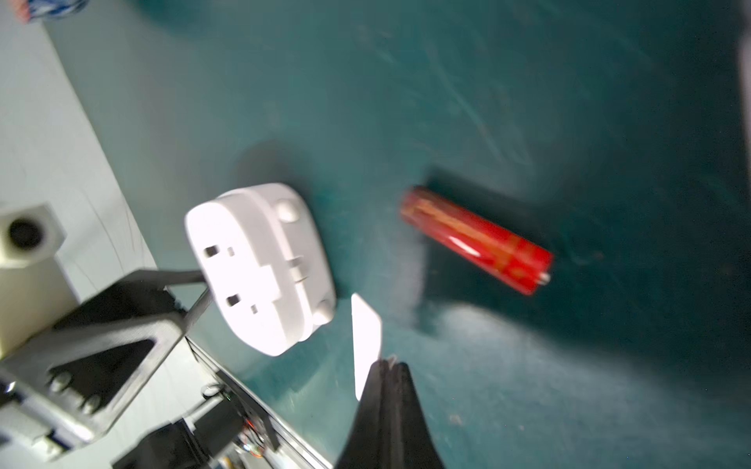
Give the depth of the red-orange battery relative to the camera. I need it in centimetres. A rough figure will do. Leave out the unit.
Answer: 8
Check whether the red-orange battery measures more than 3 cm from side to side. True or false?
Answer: false
